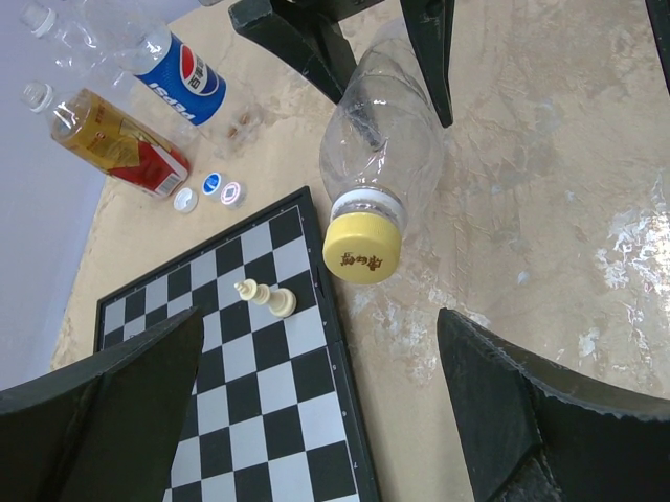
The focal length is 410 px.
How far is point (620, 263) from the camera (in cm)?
26.9
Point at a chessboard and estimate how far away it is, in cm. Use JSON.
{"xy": [273, 431], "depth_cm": 32.5}
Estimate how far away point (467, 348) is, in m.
0.115
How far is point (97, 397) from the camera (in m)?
0.083
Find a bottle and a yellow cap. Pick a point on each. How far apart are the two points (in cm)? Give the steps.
Bottle: at (382, 151), depth ≈ 16.9 cm
Yellow cap: at (361, 246), depth ≈ 15.0 cm
Difference across the image ≈ 4.1 cm
Depth difference = 16.9 - 15.0 = 1.9 cm
Distance = √(difference across the image² + depth difference²) = √(4.1² + 1.9²) = 4.5 cm
